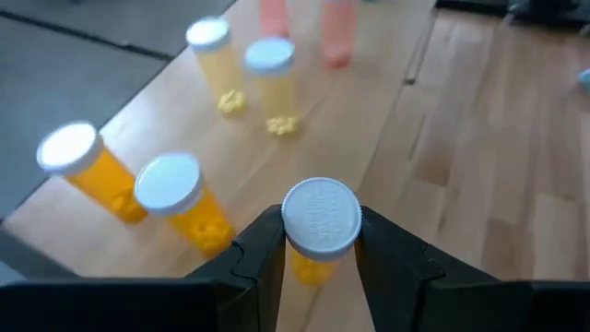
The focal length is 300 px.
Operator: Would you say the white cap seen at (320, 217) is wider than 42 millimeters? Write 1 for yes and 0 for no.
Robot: 0
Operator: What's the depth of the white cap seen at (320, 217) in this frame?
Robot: around 93 millimeters
